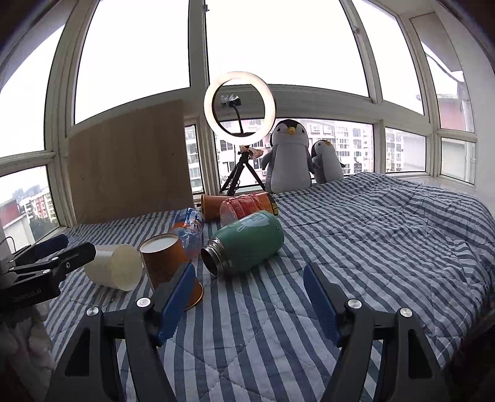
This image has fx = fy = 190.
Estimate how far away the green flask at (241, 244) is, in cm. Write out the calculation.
True size: about 7.0 cm
Opposite edges: (231, 223), (253, 266)
Size in pixels = sqrt((253 - 231)^2 + (266 - 223)^2) = 48 px
Depth = focal length * true size / size in pixels = 190 * 7.0 / 48 = 27.7 cm
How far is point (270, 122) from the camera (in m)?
0.503
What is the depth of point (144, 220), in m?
0.531
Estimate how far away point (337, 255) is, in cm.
28.3
